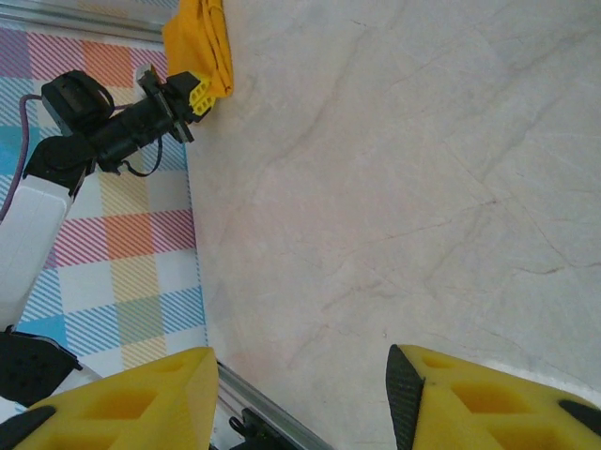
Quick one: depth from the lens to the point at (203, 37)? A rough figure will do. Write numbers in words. Fifty-six centimetres
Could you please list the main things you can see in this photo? I can see a white and black robot arm, a folded yellow-orange fabric item, a marble-patterned surface, a colourful checked covering, metal rails and two yellow gripper fingers.
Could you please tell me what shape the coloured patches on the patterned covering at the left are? The coloured patches are roughly square or rectangular.
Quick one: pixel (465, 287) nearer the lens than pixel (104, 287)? Yes
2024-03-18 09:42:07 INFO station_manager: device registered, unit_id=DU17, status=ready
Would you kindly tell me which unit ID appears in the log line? The unit ID in the log line is DU17.
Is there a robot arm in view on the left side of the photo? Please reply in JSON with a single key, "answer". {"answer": "yes"}
